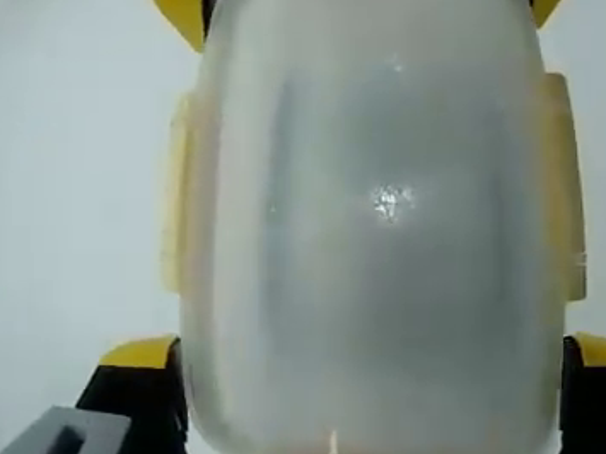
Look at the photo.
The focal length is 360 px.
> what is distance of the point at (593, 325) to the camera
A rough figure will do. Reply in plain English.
Around 12 centimetres.
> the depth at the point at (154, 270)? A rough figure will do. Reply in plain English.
It's about 19 centimetres away.
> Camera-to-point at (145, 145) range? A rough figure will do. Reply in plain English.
Its depth is about 20 centimetres.
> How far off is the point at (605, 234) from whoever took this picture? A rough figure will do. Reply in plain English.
12 centimetres, roughly.
